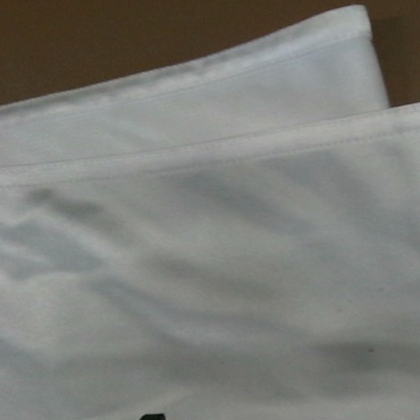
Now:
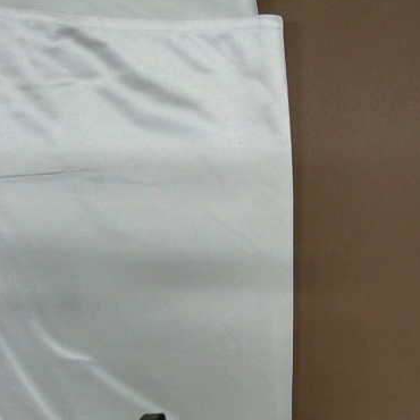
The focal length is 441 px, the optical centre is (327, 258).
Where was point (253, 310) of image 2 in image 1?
out of view
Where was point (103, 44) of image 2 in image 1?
[97, 208]
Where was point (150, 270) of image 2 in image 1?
out of view
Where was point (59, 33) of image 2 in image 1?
[27, 200]
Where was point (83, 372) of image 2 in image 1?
out of view
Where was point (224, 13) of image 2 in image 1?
[316, 110]
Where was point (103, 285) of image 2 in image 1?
out of view
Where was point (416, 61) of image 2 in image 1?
out of view
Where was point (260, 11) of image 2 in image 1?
[391, 92]
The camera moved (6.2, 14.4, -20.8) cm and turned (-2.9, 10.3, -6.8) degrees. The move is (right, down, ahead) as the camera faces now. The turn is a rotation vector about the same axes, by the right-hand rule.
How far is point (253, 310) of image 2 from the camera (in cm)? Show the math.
Match in image 1: out of view, so can't triangulate
Depth ≈ 46.2 cm
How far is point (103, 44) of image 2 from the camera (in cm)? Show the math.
Match in image 1: (97, 208)
Lens distortion: small
With the camera's turn undone = (97, 208) rotated by (2.9, -10.3, 6.8) degrees = (-8, 142)
Shift in x = -8 - 103 = -111 px
Pixels from centre = -8 - 327 = -335 px
Depth = (focal length × move right - pixels from centre × move ahead) / shift = (441 × 6.2 - (-335) × (-20.8)) / (-111) = (2734.2 - 6968) / (-111) = -4233.8 / (-111) = 38.1 cm
